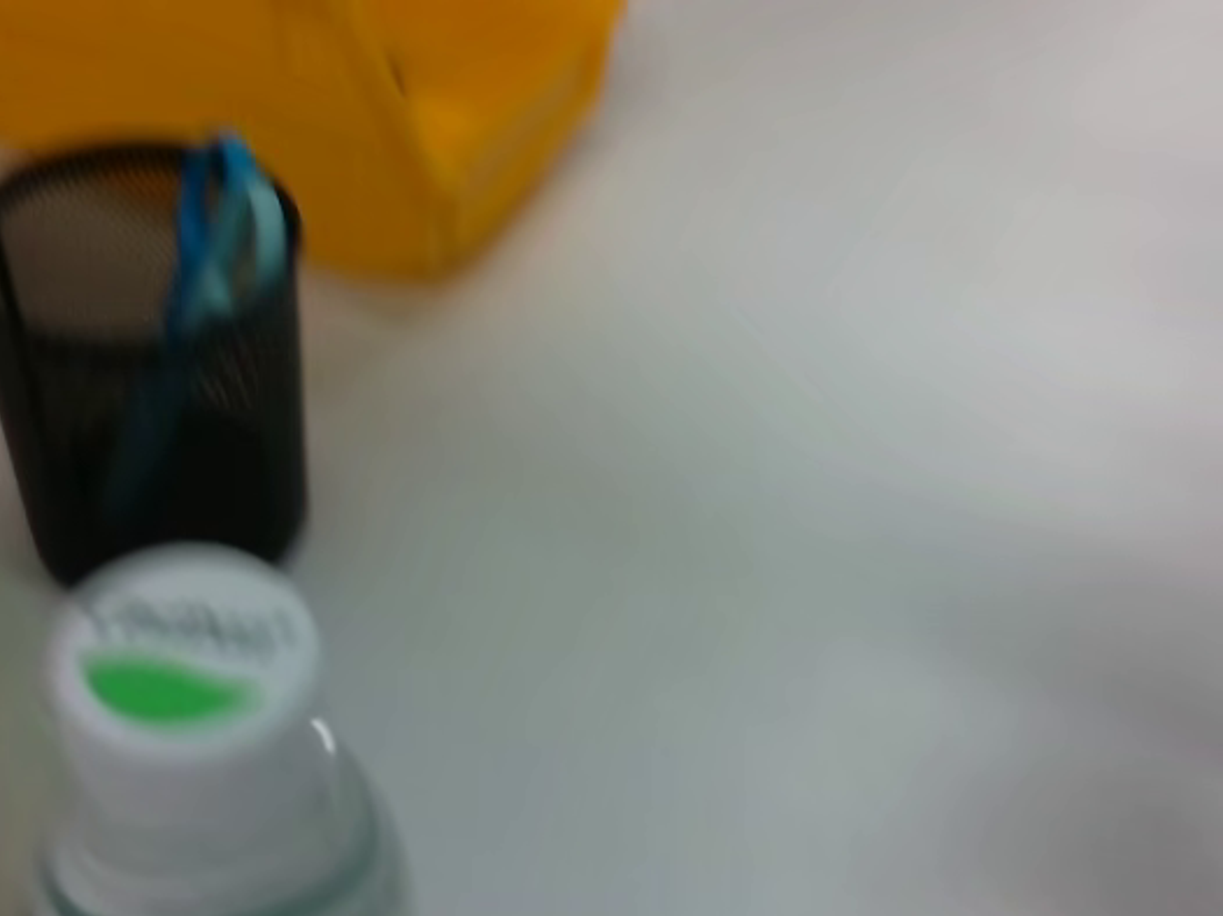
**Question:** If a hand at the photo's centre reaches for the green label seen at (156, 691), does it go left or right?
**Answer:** Left

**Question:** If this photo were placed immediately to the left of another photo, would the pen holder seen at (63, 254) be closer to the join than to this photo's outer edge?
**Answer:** No

